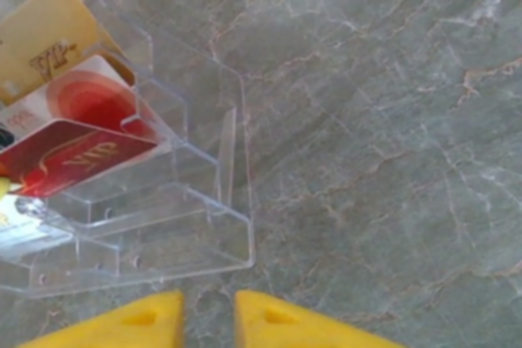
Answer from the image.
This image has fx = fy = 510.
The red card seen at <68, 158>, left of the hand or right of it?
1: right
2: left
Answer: 2
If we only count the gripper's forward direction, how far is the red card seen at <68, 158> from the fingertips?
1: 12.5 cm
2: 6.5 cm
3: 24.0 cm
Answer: 1
